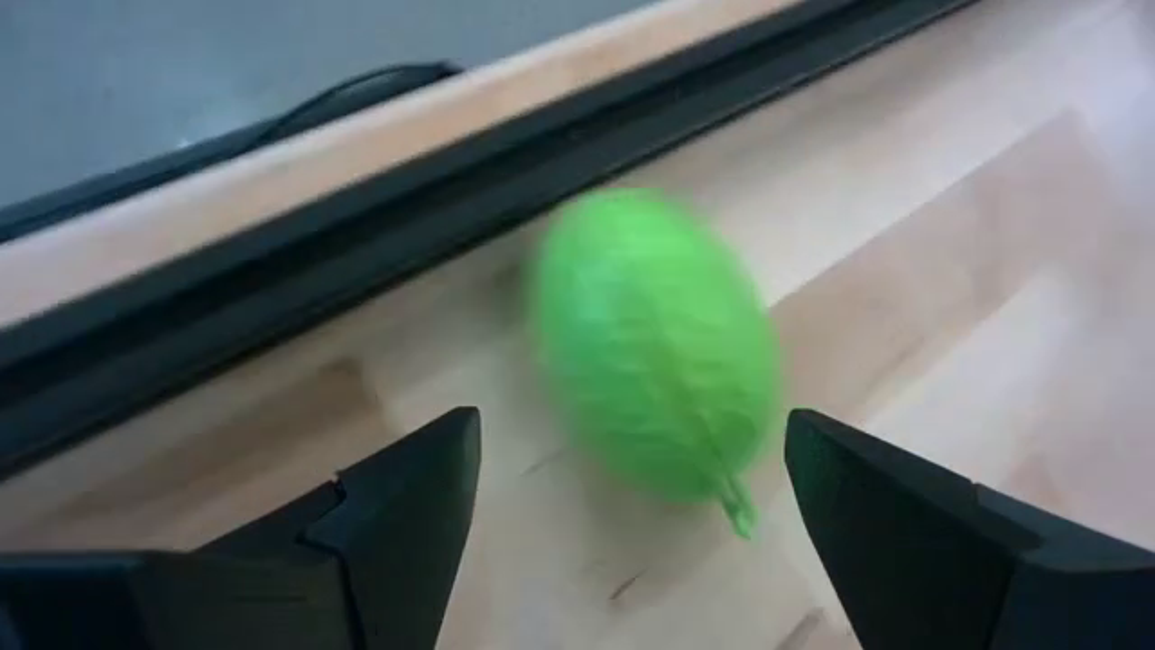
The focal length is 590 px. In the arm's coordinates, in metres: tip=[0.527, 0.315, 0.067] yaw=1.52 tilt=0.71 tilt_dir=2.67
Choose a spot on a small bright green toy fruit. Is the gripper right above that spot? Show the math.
Small bright green toy fruit: at (654, 343)
Spot straight below the gripper: (635, 432)
Gap right in the picture ≈ 0.001 m
Gap up in the picture ≈ 0.016 m
Picture right, in the arm's axes = (cos(yaw), sin(yaw)) = (cos(1.52), sin(1.52)) = (0.051, 0.999)
Picture up, in the arm's axes = (-sin(yaw), cos(yaw)) = (-0.999, 0.051)
Move = gap right × picture right + gap up × picture up = 0.001 × (0.051, 0.999) + 0.016 × (-0.999, 0.051) = (-0.016, 0.002) m
Goal = tip + move = (0.527, 0.315) + (-0.016, 0.002) = (0.511, 0.317) m
Distance to move = √((-0.016)² + 0.002²) = 0.016 m
Lined up (within 0.02 m)? 0.016 < 0.02, so yes
